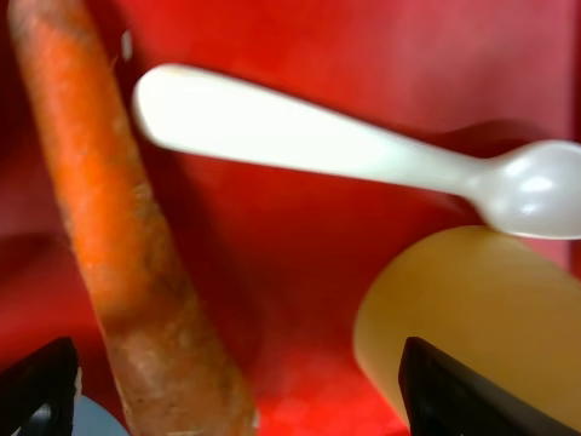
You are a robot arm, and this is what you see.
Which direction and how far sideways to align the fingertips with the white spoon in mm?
96 millimeters to the right, more or less.
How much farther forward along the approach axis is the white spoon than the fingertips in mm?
42 millimeters in the pointing direction.
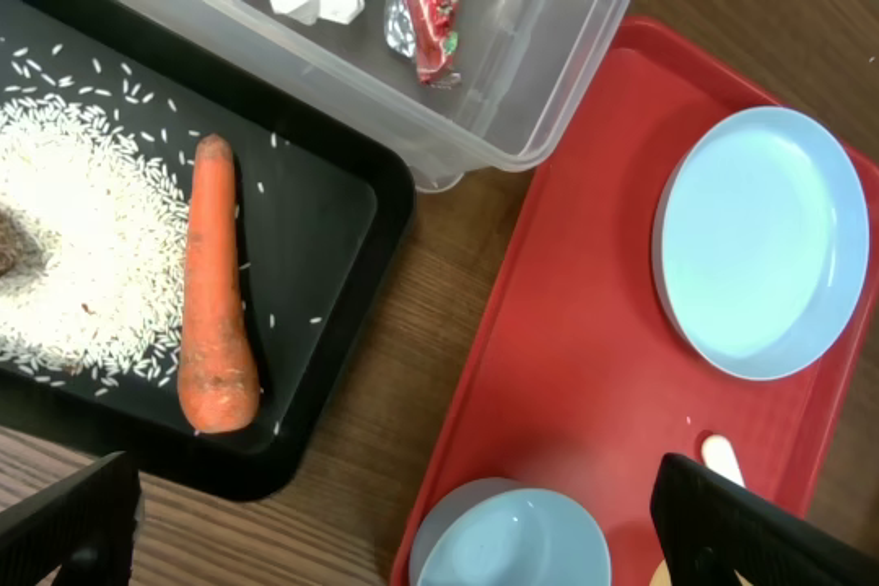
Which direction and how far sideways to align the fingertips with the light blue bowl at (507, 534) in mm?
66 millimeters to the right, more or less.
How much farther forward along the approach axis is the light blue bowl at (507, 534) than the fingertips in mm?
160 millimeters in the pointing direction.
